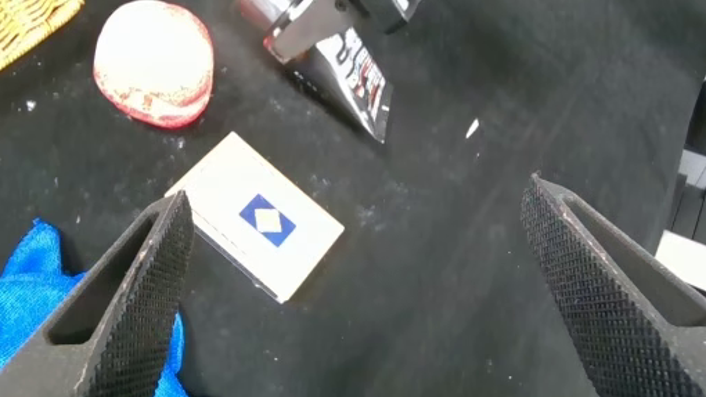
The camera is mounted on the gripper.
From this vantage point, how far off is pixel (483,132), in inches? 15.1 in
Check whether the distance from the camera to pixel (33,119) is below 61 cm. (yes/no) Yes
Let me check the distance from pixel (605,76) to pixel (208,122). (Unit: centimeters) 38.8 cm
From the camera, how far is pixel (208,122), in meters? 0.300 m
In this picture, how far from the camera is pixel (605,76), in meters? 0.461 m
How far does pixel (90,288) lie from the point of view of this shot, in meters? 0.077 m
